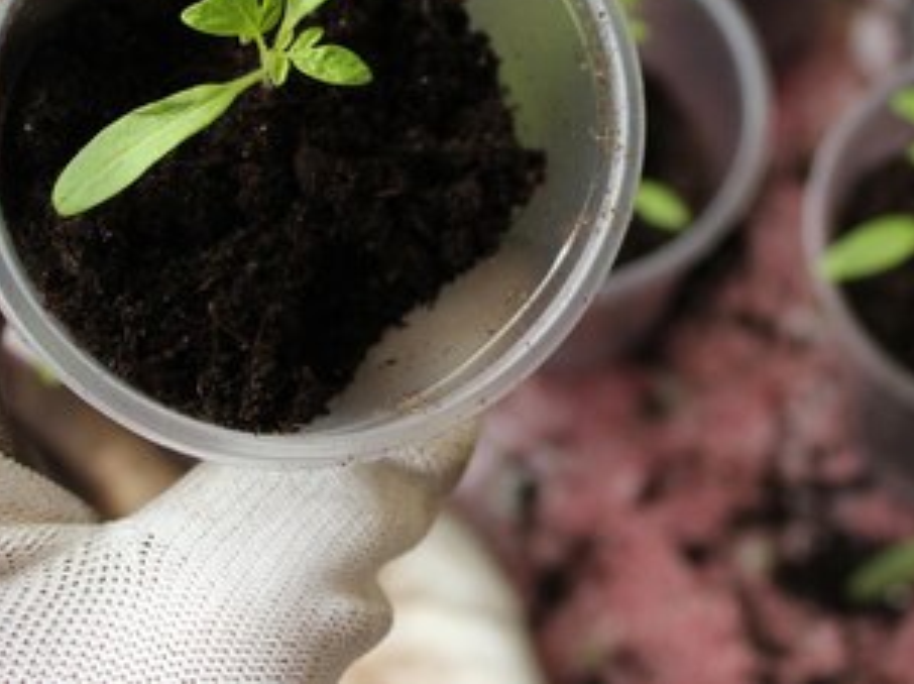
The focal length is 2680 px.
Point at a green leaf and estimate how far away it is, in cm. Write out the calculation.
Pixel: (140, 143)
Edge pixels: (49, 201), (258, 74)
Apparent size = sqrt((258 - 49)^2 + (201 - 74)^2) = 245 px
True size: about 2.5 cm
Distance = focal length * true size / apparent size = 2680 * 2.5 / 245 = 27.3 cm
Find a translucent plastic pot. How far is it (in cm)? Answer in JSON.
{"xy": [500, 1], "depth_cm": 31.0}
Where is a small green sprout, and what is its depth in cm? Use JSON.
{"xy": [252, 28], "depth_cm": 28.3}
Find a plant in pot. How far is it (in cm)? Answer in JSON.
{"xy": [289, 128], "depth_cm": 29.2}
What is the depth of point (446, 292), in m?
0.30
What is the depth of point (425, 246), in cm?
29.5
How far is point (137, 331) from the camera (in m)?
0.28
